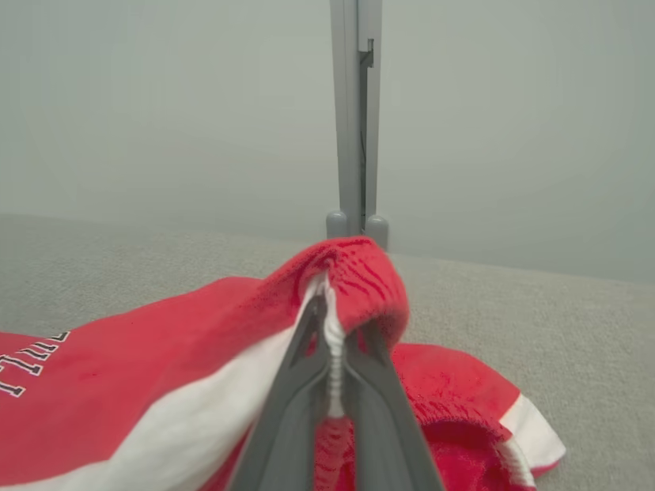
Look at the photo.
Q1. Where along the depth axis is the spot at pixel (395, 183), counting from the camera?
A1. 61.7 cm or so.

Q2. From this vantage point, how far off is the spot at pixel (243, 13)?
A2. 55.8 cm.

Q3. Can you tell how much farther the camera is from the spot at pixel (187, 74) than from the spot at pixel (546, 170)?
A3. 8.9 cm farther.

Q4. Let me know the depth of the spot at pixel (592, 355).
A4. The spot at pixel (592, 355) sits about 23.0 cm away.

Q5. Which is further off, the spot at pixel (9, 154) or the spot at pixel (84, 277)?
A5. It's the spot at pixel (9, 154).

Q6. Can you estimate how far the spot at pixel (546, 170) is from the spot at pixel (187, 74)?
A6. My estimate is 55.2 cm.

